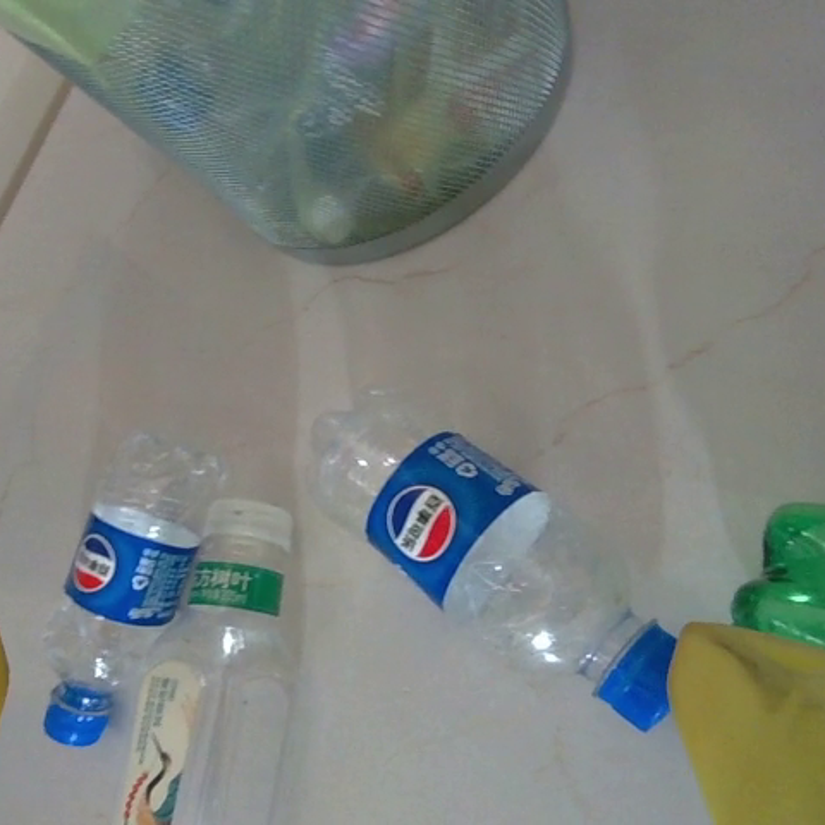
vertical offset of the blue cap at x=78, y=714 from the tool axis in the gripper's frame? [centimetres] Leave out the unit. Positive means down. 20.5
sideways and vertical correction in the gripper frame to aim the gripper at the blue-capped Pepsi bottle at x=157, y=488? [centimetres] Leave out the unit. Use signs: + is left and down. (8.3, 10.0)
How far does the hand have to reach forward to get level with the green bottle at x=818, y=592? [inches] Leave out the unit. 2.7
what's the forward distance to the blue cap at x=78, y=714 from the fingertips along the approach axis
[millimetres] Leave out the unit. 155
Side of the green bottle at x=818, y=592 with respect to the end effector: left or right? right
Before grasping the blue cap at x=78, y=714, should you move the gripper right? no
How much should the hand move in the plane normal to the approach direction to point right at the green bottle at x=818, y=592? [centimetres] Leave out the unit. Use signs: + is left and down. (-12.7, 4.9)
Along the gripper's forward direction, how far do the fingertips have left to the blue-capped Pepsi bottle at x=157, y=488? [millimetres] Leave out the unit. 195
